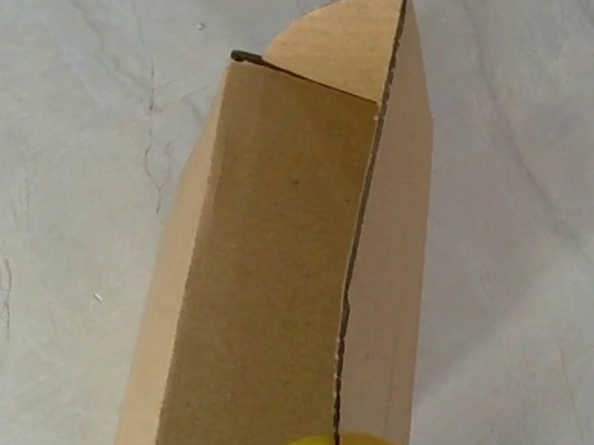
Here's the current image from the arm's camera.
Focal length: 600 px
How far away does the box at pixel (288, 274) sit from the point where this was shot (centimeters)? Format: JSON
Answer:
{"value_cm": 13.5}
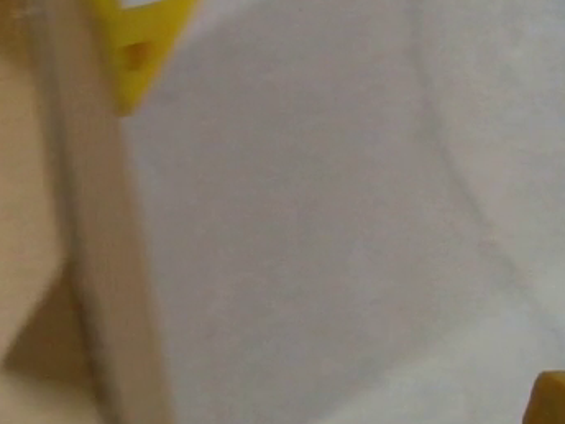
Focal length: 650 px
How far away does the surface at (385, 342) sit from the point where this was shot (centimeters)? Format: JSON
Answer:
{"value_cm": 30.9}
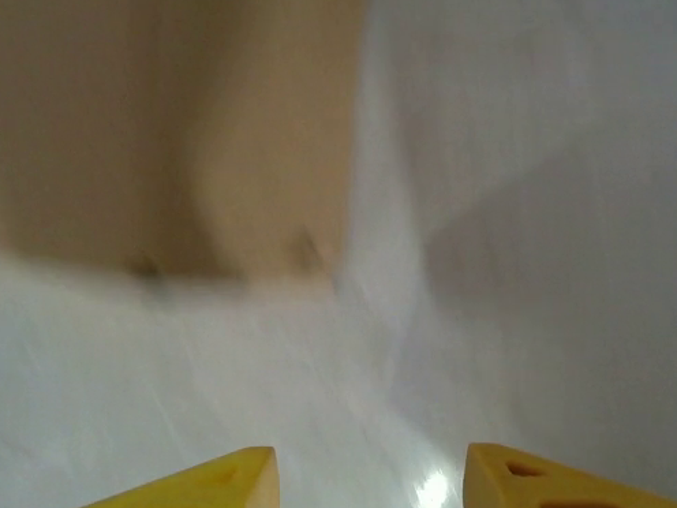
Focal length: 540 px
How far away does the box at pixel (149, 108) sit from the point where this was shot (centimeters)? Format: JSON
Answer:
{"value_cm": 15.1}
